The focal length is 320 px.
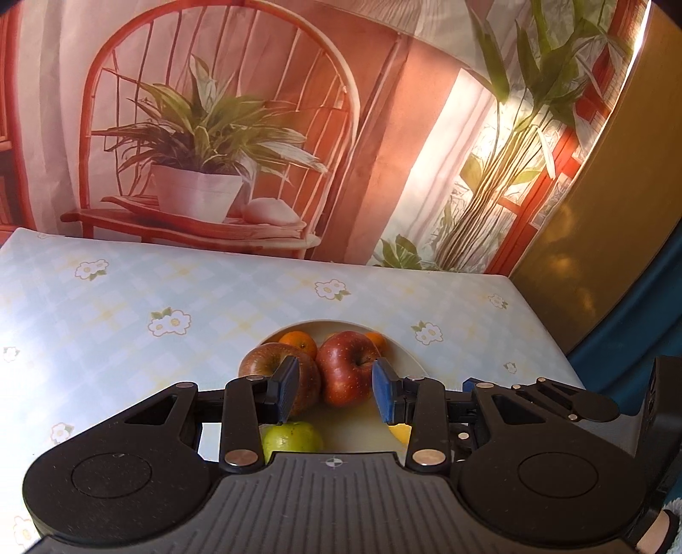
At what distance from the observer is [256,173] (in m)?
0.426

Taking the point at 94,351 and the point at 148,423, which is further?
the point at 94,351

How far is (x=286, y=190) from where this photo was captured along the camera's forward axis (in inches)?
17.95

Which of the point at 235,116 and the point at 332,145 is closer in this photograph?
the point at 235,116

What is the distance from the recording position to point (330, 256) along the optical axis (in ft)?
1.904

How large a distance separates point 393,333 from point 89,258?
0.394 m

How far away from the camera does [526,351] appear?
42.8 cm

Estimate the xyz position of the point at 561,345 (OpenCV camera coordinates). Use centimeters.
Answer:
(63.9, 16.2, 72.4)

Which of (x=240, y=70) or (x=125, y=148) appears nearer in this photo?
(x=240, y=70)

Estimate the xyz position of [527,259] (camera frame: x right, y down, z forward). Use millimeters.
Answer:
(470, -69, 674)

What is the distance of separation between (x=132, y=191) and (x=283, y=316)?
0.314 metres

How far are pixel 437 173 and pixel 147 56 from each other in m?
0.473

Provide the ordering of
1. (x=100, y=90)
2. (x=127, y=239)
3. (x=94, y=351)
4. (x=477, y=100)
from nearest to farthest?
1. (x=94, y=351)
2. (x=100, y=90)
3. (x=477, y=100)
4. (x=127, y=239)

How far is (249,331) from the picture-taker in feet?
1.049

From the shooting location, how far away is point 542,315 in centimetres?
71.4

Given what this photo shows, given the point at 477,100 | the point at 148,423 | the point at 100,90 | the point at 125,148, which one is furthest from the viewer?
the point at 477,100

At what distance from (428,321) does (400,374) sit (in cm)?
11.9

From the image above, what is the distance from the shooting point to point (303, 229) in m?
0.515

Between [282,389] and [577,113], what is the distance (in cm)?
68.4

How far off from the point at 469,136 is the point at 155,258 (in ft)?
1.637

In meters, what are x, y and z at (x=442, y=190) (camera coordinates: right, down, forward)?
(0.188, -0.170, 0.519)

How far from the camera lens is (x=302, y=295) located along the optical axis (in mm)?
383

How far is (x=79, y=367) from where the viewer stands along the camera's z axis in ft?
0.724
